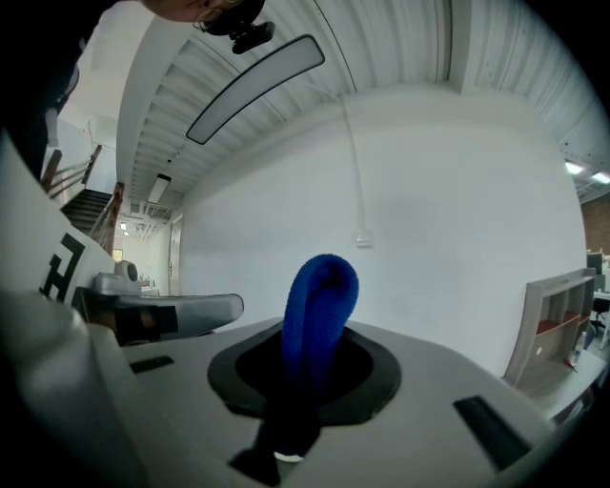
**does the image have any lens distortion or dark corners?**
yes, strong fisheye distortion with dark corners

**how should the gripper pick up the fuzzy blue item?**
pinch it gently and lift slowly

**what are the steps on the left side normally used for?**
walking between floors

**Camera-to-blue cloth at pixel <322, 286> range (meters)?**
0.096 m

**What's the depth to the point at <372, 244> (meters)?**
0.737 m

